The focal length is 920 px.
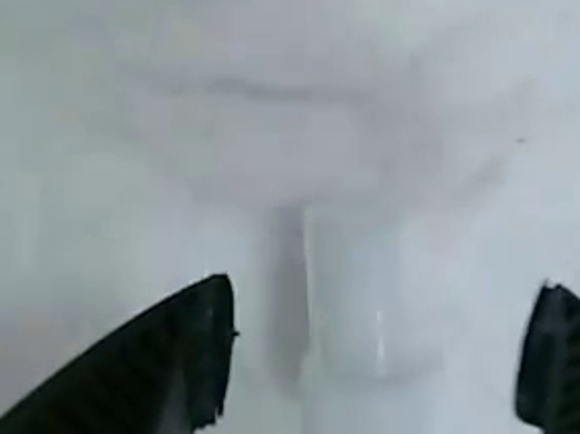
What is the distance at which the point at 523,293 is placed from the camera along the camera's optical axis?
0.17m

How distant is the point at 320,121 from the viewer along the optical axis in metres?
0.16

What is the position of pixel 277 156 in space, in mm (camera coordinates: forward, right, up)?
(166, -2, 11)

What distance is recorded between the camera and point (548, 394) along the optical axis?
115 mm

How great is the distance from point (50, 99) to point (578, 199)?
0.314 feet

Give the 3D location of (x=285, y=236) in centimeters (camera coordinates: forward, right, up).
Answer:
(16.9, -0.1, -0.4)

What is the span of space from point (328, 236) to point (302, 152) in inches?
0.64

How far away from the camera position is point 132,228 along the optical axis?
169 millimetres

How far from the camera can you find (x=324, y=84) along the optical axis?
0.533ft

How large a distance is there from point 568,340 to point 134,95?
85 mm

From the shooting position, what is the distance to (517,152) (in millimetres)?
163

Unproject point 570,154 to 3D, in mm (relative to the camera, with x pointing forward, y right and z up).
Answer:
(163, 50, 11)

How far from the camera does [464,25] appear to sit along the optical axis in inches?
6.24

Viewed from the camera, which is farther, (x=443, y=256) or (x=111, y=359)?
(x=443, y=256)

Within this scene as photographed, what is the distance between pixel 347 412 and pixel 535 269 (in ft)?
0.15

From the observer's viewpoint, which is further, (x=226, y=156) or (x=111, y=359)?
(x=226, y=156)

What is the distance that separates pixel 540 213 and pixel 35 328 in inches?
3.75

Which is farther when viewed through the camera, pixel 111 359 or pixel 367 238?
pixel 367 238

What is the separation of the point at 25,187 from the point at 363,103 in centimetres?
6.3

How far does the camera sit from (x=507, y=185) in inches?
6.48

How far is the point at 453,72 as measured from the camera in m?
0.16
